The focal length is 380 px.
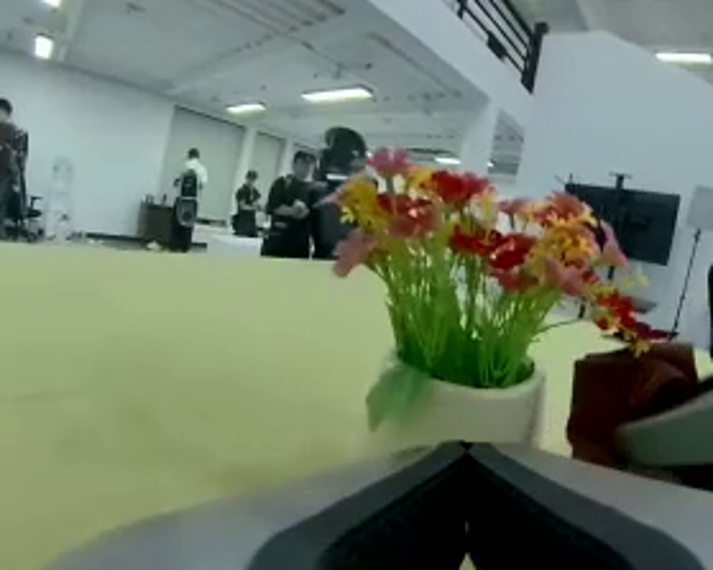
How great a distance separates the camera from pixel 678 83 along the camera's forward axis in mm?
2848

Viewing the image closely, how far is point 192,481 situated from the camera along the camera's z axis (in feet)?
0.649

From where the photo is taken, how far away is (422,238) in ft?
0.603

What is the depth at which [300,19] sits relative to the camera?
316.8 cm

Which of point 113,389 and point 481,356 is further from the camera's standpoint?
point 113,389

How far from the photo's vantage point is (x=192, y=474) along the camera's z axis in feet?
0.670

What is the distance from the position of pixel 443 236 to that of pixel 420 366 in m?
0.071

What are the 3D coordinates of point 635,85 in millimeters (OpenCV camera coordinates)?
(2954, -2234, 3180)

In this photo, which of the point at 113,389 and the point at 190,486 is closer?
the point at 190,486

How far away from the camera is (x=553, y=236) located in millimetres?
185

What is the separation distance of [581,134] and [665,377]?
14.695 ft

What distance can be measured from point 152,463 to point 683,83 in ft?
16.090

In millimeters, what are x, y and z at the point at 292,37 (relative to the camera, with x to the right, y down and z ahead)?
(-738, -2412, 3494)

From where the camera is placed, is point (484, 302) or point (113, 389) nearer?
point (484, 302)

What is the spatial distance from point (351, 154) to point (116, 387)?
1.185 m

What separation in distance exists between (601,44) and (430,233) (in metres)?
5.115

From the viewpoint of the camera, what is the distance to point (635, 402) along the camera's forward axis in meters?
0.177

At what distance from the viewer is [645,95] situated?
3105mm

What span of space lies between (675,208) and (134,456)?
3.981m

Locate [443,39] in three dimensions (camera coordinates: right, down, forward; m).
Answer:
(0.634, -2.059, 2.820)

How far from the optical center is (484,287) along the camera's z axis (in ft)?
0.628
